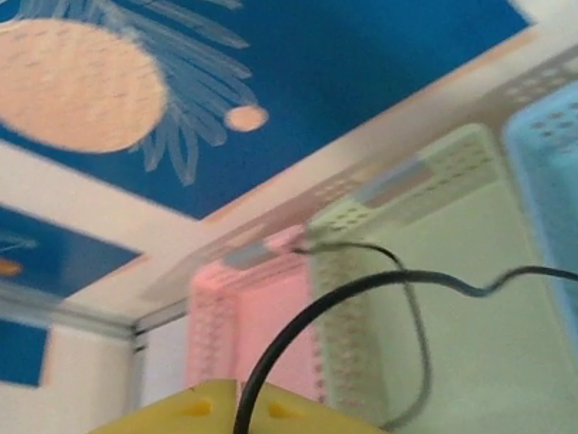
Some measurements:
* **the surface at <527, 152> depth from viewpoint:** 47.4 cm
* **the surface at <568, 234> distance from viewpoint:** 46.0 cm
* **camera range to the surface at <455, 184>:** 55.7 cm
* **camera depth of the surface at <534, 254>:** 42.6 cm
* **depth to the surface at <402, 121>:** 53.1 cm
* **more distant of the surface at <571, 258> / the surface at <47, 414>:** the surface at <47, 414>
